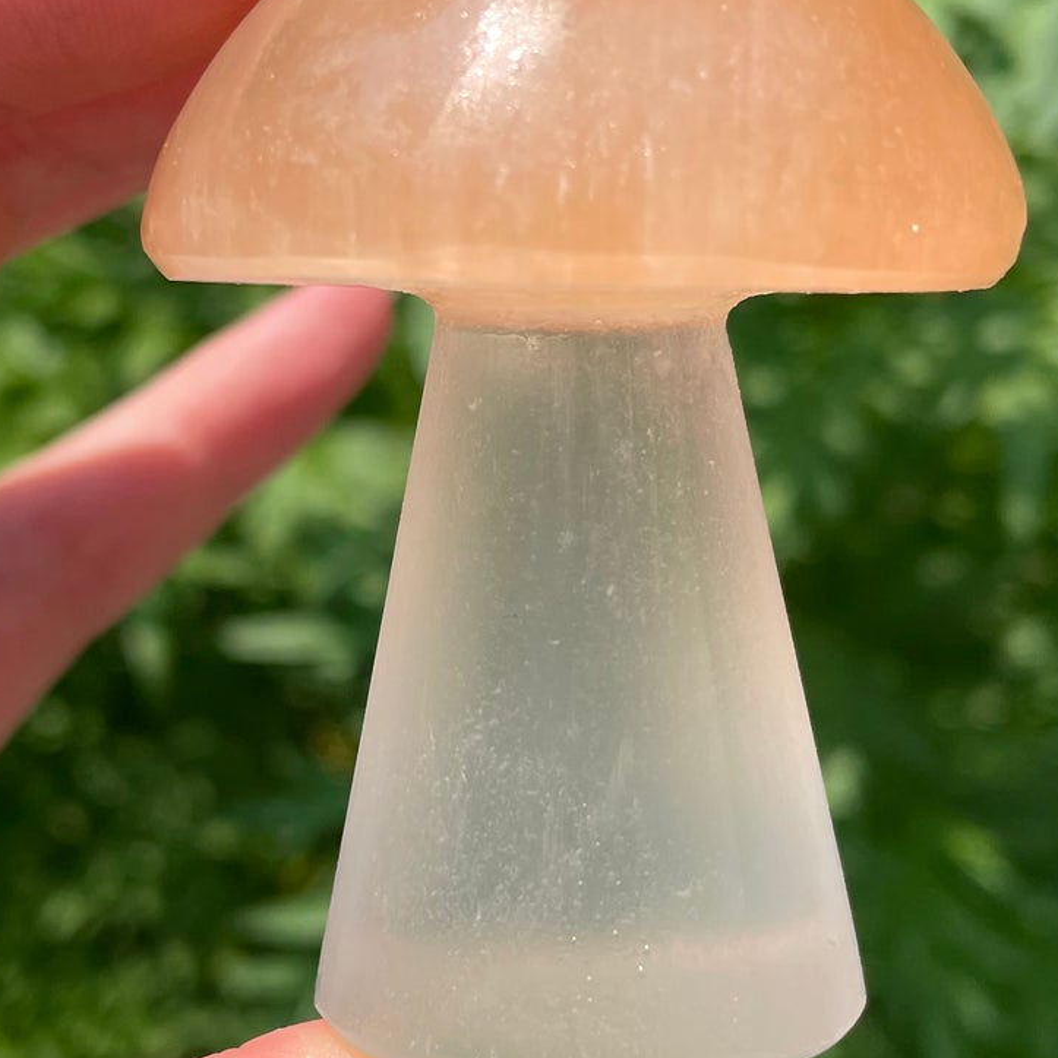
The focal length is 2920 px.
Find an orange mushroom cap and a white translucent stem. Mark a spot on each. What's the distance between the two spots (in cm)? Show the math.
Orange mushroom cap: pixel (583, 107), depth ≈ 14.7 cm
White translucent stem: pixel (588, 736), depth ≈ 16.4 cm
Difference across the image ≈ 3.3 cm
Depth difference = 16.4 − 14.7 = 1.7 cm
Total distance = √(difference across the image² + depth difference²) = √(3.3² + 1.7²) = 3.7 cm
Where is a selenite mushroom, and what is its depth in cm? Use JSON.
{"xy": [583, 429], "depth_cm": 16.6}
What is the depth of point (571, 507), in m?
0.166
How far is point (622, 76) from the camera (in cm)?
14.8
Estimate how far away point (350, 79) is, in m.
0.152
